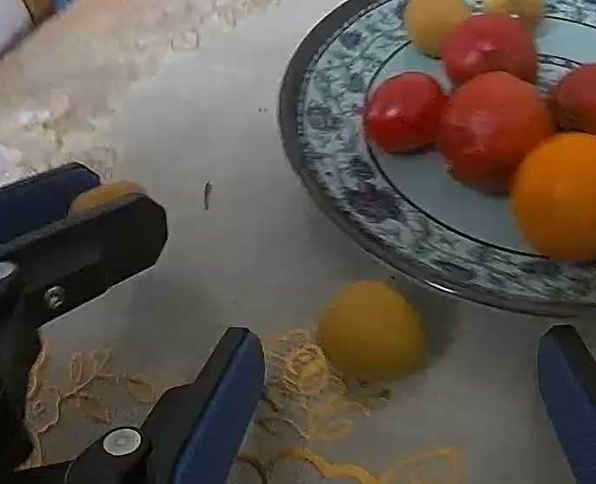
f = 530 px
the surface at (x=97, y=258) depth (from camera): 10.7 cm
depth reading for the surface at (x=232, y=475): 11.9 cm
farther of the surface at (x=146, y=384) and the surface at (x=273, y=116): the surface at (x=273, y=116)
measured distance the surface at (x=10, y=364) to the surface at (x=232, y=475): 6.4 cm
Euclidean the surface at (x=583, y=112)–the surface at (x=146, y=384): 14.1 cm
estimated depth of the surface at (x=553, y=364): 9.9 cm
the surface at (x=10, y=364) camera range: 7.5 cm
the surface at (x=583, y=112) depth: 12.7 cm
